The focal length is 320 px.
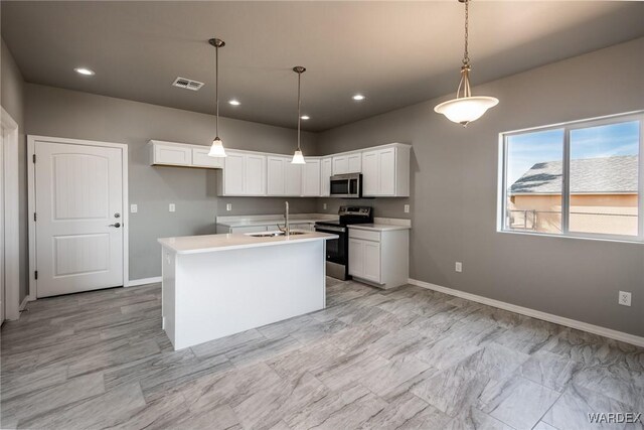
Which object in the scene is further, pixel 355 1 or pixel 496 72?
pixel 496 72

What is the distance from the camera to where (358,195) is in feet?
16.6

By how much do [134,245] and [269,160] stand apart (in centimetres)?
247

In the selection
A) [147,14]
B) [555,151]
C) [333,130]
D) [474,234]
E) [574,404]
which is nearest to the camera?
[574,404]

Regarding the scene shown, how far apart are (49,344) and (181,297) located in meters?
1.26

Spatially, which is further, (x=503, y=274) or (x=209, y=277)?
(x=503, y=274)

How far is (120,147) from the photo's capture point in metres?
4.41

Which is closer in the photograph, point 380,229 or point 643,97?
point 643,97

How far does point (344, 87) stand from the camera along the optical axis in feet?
13.0

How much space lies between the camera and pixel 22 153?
371 cm

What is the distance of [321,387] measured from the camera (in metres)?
2.20

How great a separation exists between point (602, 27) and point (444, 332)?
9.62 feet

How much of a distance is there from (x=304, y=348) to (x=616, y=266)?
2.98m

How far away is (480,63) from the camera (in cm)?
328

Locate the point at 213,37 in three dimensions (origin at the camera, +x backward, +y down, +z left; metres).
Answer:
(-2.75, -1.55, 0.94)

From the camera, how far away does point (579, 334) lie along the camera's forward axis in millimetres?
3025

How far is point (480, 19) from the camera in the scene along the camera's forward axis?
2455 millimetres

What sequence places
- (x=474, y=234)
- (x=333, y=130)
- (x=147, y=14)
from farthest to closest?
(x=333, y=130) → (x=474, y=234) → (x=147, y=14)

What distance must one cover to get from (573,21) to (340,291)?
12.0 feet

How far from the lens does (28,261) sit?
3.86 metres

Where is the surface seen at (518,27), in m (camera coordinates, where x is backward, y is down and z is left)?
(-2.57, -1.53, -1.60)

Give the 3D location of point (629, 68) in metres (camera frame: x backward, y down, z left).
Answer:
(-2.81, -1.30, -2.74)

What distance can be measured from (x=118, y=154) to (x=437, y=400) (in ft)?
15.6
